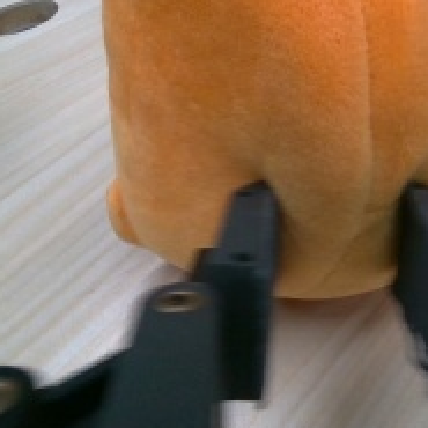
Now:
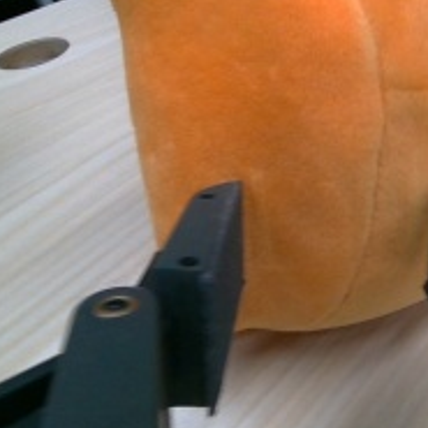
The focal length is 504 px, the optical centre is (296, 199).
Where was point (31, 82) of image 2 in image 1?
[20, 49]
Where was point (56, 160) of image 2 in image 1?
[55, 136]
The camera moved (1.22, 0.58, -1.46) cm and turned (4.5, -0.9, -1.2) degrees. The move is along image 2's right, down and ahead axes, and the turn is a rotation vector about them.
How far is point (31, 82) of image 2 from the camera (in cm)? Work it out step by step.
Same point in image 1: (20, 49)
Lens distortion: small
Without the rotation = (20, 49) rotated by (-4.5, 0.9, 1.2) degrees = (38, 87)
Shift in x = 38 - 31 = 7 px, too small to triangulate
Estimated depth ~ 30.4 cm
